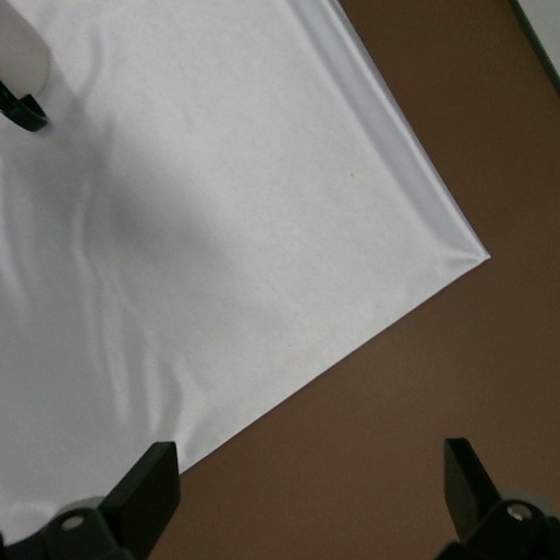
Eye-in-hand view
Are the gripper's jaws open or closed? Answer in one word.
Open

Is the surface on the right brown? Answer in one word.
Yes

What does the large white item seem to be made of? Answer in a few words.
Shiny, satin-like fabric

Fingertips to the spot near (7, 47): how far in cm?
Straight-line range from the fingertips to the spot near (7, 47): 37.8 cm.

